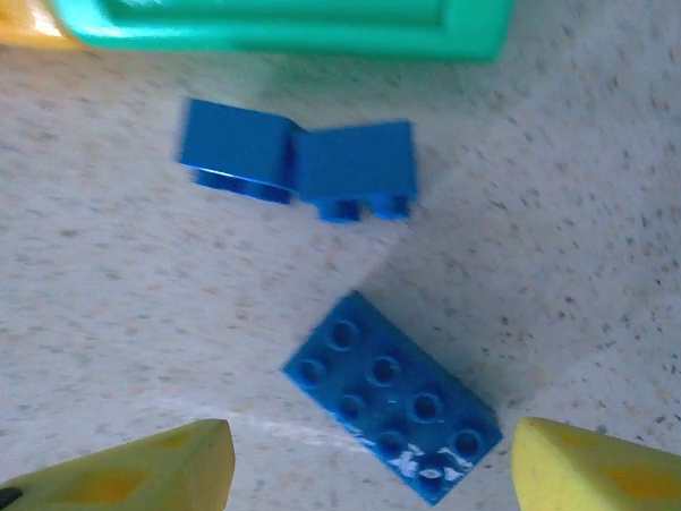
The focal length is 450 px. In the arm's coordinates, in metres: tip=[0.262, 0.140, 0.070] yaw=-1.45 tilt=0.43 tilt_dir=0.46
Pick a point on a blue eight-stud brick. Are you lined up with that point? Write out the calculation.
Blue eight-stud brick: at (391, 397)
Spot straight below the gripper: (390, 385)
Gap right in the image ~ 0.000 m
Gap up in the image ~ -0.003 m
Image right, in the arm's axes = (cos(yaw), sin(yaw)) = (cos(-1.45), sin(-1.45)) = (0.121, -0.993)
Image up, in the arm's axes = (-sin(yaw), cos(yaw)) = (0.993, 0.121)
Move = gap right * image right + gap up * image up = 0.000 * (0.121, -0.993) + (-0.003) * (0.993, 0.121) = (-0.003, 0.000) m
Goal = tip + move = (0.262, 0.140) + (-0.003, 0.000) = (0.259, 0.140) m
Distance to move = sqrt((-0.003)**2 + 0.000**2) = 0.003 m
Lined up (within 0.02 m)? 0.003 < 0.02, so yes
